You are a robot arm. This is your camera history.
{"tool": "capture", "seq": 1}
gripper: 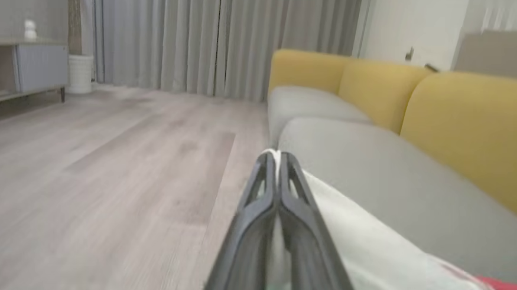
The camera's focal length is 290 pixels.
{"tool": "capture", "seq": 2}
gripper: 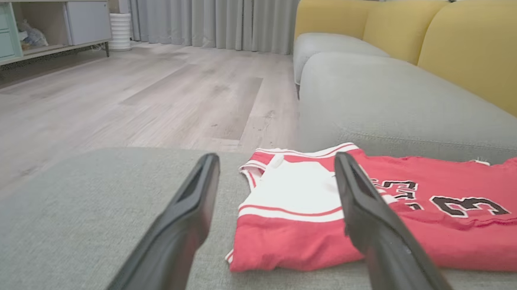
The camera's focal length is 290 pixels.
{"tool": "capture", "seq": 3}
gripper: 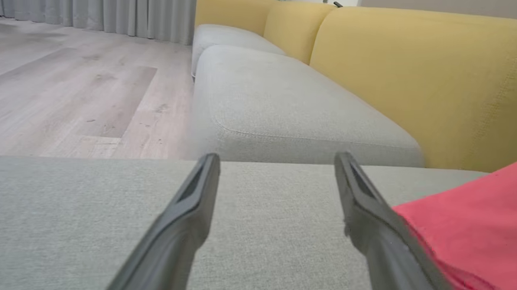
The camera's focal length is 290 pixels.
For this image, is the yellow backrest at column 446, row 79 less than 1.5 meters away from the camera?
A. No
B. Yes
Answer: B
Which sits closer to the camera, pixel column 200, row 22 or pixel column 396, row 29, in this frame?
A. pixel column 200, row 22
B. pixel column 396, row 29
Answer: B
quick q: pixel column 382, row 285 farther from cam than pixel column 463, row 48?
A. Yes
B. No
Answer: B
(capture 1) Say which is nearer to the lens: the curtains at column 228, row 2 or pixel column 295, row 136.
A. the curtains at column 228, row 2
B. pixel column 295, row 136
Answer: B
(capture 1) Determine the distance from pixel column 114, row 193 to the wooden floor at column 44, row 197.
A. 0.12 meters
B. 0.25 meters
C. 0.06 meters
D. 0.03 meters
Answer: B
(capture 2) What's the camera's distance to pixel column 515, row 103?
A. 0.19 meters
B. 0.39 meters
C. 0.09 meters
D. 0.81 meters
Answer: D
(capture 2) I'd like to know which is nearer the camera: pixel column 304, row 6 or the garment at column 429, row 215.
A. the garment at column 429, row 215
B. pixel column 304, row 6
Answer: A
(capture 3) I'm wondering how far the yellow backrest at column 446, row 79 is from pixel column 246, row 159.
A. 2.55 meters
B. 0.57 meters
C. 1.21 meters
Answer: B
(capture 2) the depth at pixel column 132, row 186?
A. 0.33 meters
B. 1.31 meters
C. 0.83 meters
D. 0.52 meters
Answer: A
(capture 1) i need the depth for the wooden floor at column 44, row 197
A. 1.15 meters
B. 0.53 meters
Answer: A
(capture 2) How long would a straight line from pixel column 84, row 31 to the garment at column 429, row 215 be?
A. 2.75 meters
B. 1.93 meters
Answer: A
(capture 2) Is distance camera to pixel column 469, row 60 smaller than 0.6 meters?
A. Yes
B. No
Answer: B
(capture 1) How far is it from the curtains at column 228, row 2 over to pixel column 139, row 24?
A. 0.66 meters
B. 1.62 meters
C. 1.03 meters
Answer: C
